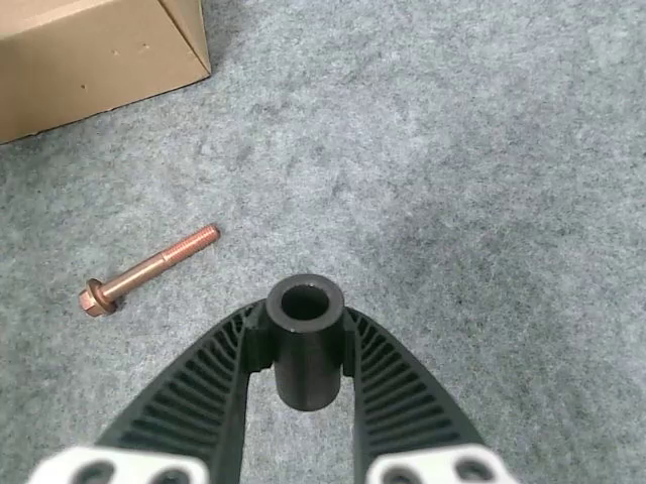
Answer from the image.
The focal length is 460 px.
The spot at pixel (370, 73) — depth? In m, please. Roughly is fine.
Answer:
0.25 m
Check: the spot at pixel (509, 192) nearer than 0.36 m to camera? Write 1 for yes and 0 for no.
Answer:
1
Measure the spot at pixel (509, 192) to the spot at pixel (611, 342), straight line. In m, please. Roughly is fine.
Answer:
0.08 m
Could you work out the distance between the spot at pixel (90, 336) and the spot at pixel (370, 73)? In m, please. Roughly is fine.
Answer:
0.20 m
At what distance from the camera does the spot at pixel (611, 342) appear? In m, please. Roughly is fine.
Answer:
0.19 m
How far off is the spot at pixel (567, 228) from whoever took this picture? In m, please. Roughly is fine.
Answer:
0.21 m
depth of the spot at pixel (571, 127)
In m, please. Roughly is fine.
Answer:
0.22 m
